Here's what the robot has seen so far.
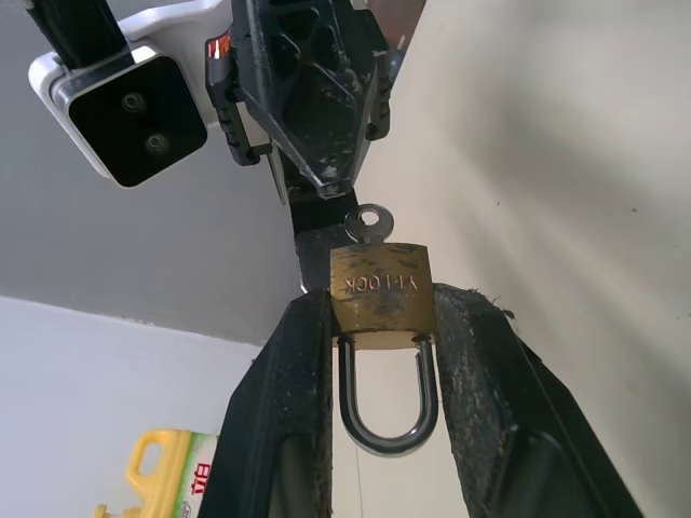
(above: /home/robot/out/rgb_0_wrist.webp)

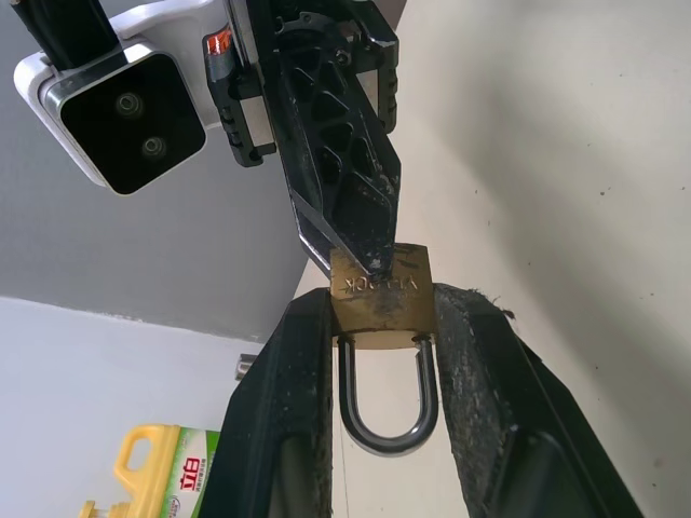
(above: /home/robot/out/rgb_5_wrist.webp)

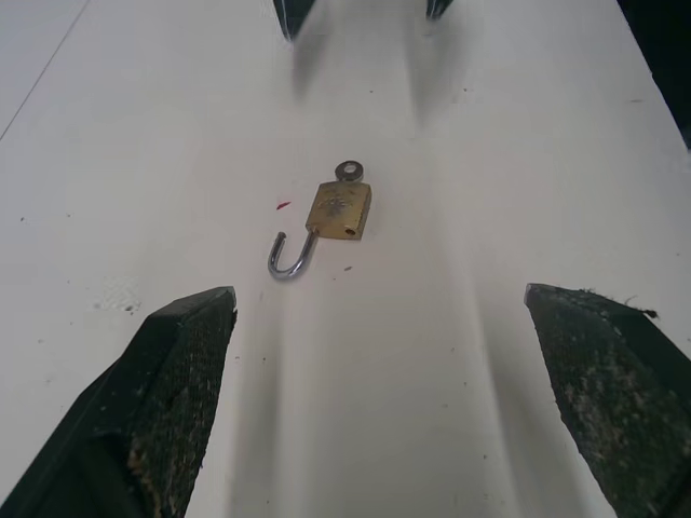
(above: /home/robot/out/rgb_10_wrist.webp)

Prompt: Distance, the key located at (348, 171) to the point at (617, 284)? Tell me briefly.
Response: approx 114 mm

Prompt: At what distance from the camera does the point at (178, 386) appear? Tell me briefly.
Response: About 70 mm.

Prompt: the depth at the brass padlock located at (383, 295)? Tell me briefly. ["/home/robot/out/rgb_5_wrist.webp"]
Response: Somewhere near 93 mm.

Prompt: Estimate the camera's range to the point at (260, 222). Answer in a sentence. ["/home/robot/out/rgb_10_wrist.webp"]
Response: I'd estimate 189 mm.

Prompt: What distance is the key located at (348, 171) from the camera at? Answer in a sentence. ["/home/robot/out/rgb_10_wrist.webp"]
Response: I'd estimate 192 mm.

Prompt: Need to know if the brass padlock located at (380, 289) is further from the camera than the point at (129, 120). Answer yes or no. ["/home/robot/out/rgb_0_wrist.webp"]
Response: no

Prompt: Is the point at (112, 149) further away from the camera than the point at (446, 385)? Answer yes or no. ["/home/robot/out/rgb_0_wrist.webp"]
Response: yes

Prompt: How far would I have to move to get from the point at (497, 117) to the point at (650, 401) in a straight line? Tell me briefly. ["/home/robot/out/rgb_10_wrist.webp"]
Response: roughly 153 mm

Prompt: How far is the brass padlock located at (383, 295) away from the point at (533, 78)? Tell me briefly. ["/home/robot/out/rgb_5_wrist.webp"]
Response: Around 199 mm, point to point.

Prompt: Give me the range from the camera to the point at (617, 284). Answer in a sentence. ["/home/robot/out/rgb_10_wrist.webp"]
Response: It's about 140 mm away.

